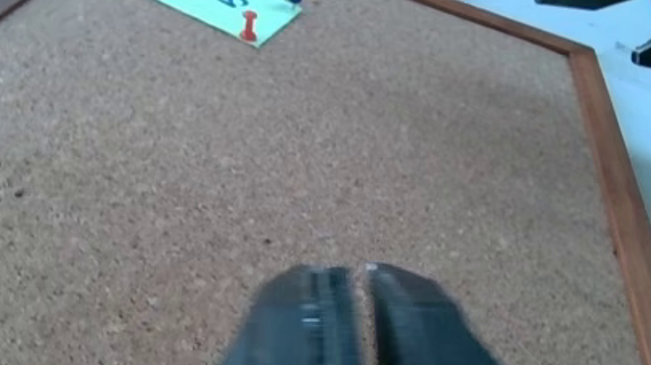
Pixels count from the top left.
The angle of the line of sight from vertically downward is 52°.
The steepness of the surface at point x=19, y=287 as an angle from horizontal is 2°.
